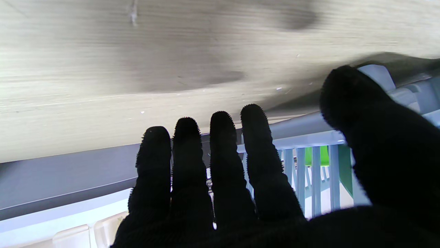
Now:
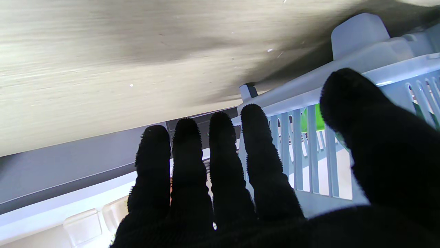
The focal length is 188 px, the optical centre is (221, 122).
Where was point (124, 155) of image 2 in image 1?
[124, 171]
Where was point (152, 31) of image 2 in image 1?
[171, 74]
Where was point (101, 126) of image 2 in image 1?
[105, 142]
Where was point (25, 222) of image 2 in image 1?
[14, 233]
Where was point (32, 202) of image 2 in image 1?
[24, 213]
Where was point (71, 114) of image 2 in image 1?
[79, 132]
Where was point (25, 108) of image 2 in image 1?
[37, 127]
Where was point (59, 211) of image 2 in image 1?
[51, 224]
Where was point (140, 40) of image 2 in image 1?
[159, 80]
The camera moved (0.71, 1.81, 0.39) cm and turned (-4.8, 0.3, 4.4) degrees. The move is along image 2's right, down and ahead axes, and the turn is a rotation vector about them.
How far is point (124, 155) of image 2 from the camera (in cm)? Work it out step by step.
In image 1: (124, 171)
Lens distortion: small
Without the rotation = (124, 171) rotated by (4.8, -0.3, -4.4) degrees = (128, 162)
Disparity in y = 162 - 155 = 7 px, too small to triangulate
Estimated depth ≈ 52.7 cm
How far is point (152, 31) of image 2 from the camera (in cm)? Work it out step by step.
In image 1: (171, 74)
Lens distortion: small
Without the rotation = (171, 74) rotated by (4.8, -0.3, -4.4) degrees = (164, 61)
Disparity in y = 61 - 31 = 30 px
Pixels from centre = 61 - 122 = -61 px
Depth = (focal length · move down - pixels from centre · move ahead) / disparity = (188 · 1.81 - (-61) · 0.39) / 30 = (340.28 - (-23.79)) / 30 = 364.07 / 30 = 12.1 cm
